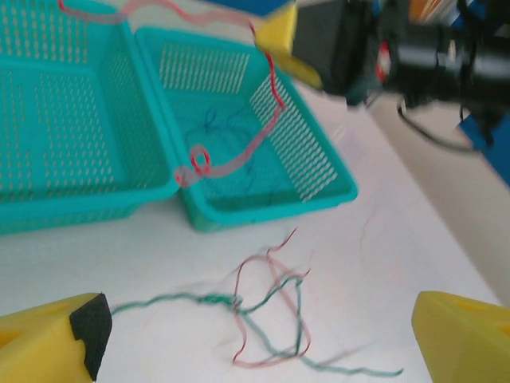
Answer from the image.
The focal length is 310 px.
In this picture, how far from the camera is the teal plastic basket @ (85,148) in centimetres? Roughly is fine.
=> Approx. 42 centimetres
How far should the hand move laterally to line up with the teal plastic basket @ (85,148) in centimetres? Roughly is fine.
=> 23 centimetres left
